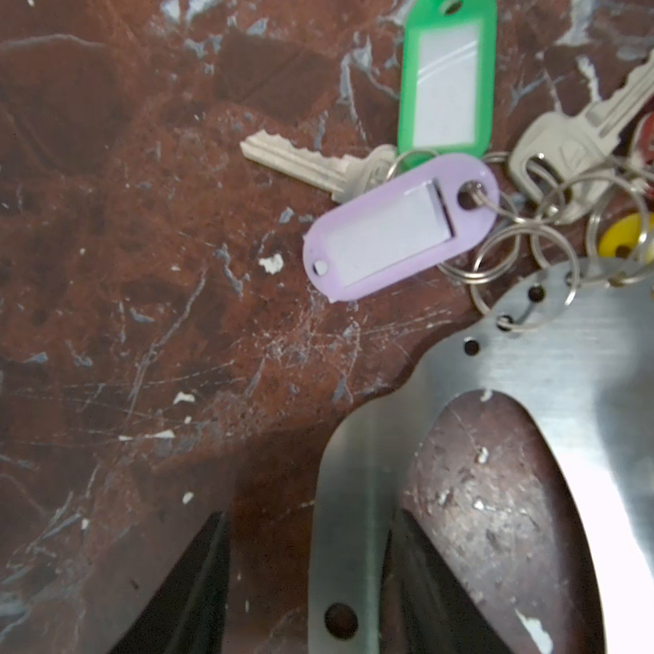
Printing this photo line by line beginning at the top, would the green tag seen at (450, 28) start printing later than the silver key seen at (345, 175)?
no

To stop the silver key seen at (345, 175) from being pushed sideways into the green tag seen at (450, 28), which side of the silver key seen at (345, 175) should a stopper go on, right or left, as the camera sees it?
right

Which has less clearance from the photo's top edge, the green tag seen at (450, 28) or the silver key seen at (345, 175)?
the green tag

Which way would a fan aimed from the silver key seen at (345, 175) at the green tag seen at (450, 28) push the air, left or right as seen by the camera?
right

